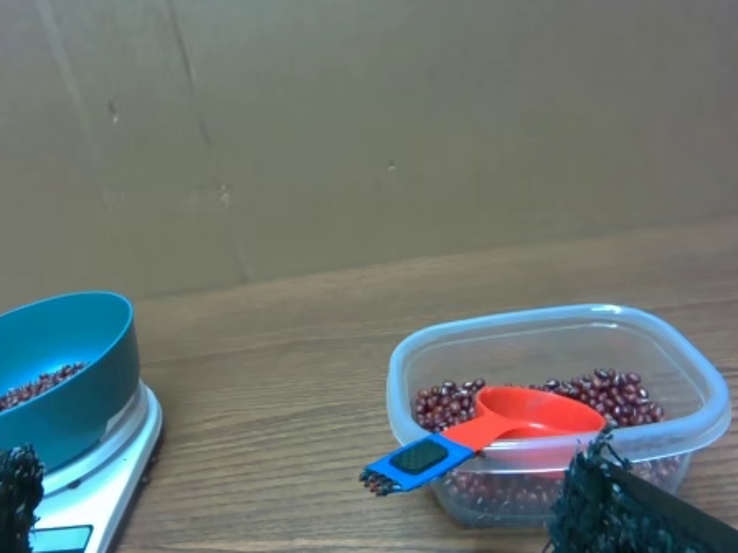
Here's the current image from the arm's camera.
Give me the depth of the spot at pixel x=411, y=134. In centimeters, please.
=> 57.6
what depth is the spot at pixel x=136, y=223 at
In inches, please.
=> 24.3
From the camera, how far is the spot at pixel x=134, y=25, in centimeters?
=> 52.7
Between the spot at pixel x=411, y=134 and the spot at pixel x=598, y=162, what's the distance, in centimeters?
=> 19.5
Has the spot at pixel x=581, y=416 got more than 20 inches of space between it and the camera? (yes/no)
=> no
